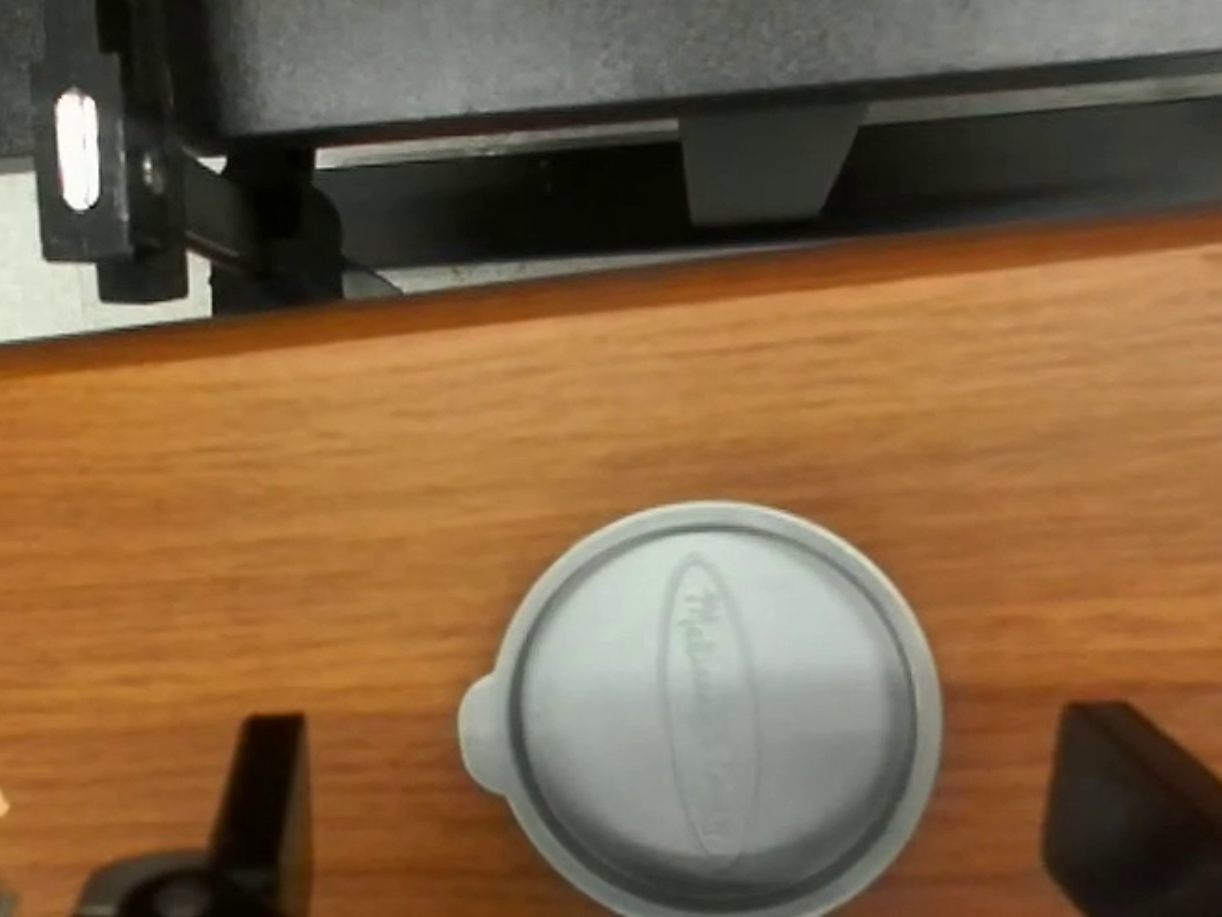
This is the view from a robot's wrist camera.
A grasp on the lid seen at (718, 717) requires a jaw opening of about 65 millimetres.
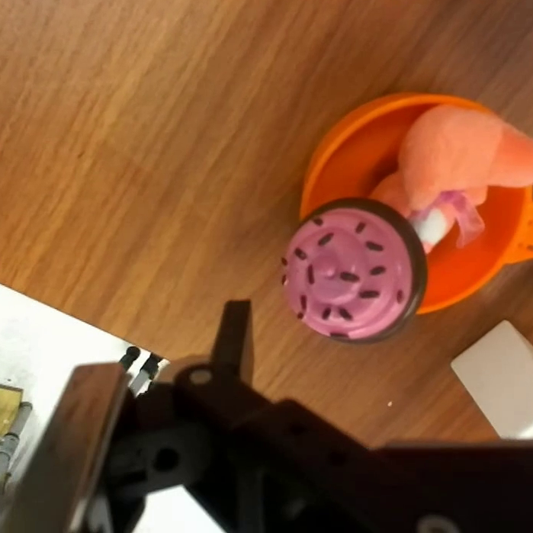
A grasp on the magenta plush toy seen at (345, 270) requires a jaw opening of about 46 millimetres.
